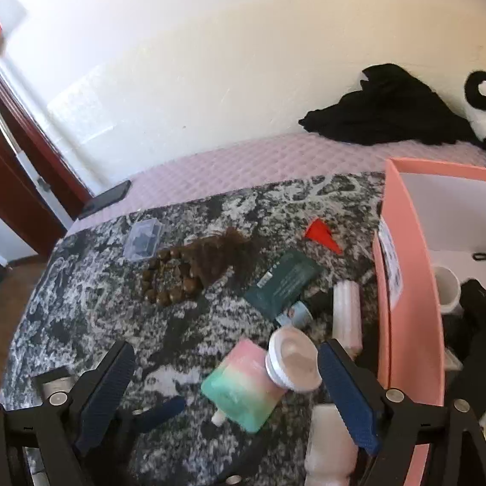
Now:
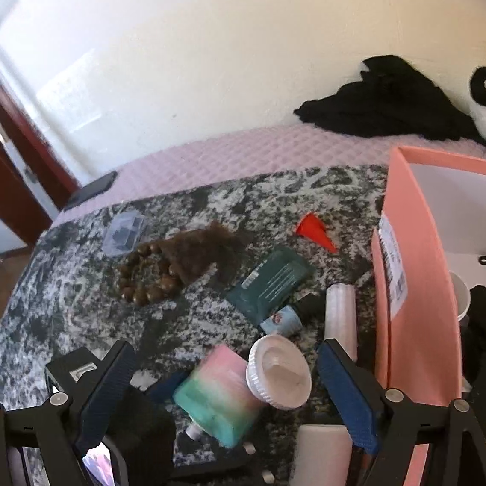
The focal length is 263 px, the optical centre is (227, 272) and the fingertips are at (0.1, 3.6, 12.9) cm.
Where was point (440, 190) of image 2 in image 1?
[430, 196]
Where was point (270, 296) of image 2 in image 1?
[284, 294]
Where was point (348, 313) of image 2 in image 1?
[353, 307]
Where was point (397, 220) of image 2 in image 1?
[392, 224]
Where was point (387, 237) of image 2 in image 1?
[386, 238]
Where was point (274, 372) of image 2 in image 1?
[291, 360]
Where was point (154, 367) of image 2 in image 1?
[177, 362]
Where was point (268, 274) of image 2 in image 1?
[281, 274]
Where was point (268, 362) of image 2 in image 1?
[285, 351]
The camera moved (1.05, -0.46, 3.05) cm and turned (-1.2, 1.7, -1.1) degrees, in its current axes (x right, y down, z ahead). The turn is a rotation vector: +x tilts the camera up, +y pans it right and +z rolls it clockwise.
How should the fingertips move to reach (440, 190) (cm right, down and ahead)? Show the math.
In image 1: (430, 196)
Lens distortion: too large to triangulate
Depth by eye ≈ 16.3 cm
Right of the camera ≈ 18.4 cm
Down from the camera ≈ -7.1 cm
Offset = (right, down, depth) - fingertips = (18.4, -7.1, 16.3) - (0.1, 3.6, 12.9) = (18.3, -10.7, 3.4) cm
Would closing now pinch that exact spot? no
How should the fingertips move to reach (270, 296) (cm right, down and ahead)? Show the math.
In image 1: (284, 294)
Lens distortion: small
Without the rotation = (284, 294) rotated by (1.2, -1.7, 1.1) degrees = (275, 289)
Parallax in y = 289 - 296 = -7 px, too small to triangulate
Depth by eye ≈ 25.8 cm
Right of the camera = (x - centre x) × depth / focal length = (270 - 227) × 25.8 / 263 = 4.2 cm
Down from the camera = (y - centre y) × depth / focal length = (296 - 272) × 25.8 / 263 = 2.4 cm
Offset = (right, down, depth) - fingertips = (4.2, 2.4, 25.8) - (0.1, 3.6, 12.9) = (4.1, -1.2, 12.9) cm
Would closing now pinch that exact spot? no
